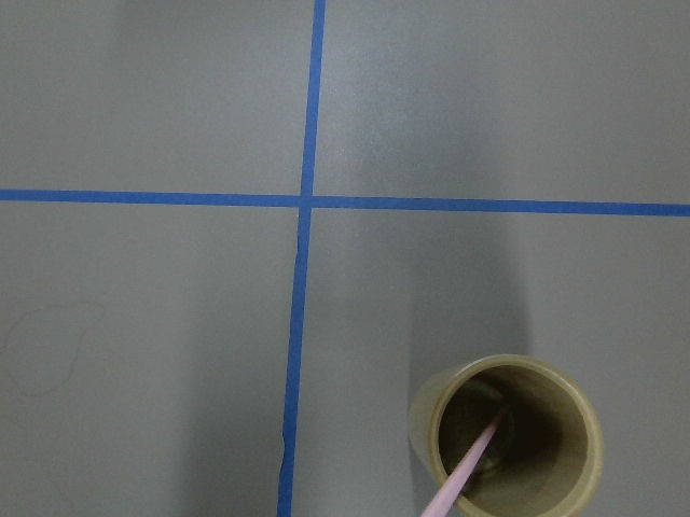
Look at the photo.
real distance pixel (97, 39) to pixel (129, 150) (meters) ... 0.120
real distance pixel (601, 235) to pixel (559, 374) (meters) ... 0.189
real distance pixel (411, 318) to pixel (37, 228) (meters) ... 0.314
